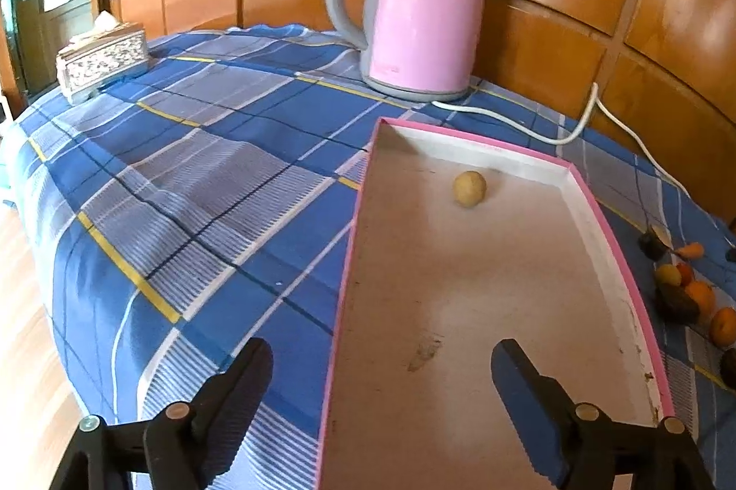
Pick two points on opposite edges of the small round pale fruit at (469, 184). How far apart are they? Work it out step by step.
Actual size ≈ 2.8 cm
Edge pixels: (469, 170), (469, 207)
Apparent size = 207 − 170 = 37 px
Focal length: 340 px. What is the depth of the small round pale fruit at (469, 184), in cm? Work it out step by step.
Distance = focal length × actual size / apparent size = 340 × 2.8 / 37 = 25.7 cm
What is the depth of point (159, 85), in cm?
38.7
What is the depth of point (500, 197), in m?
0.266
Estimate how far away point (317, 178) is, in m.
0.256
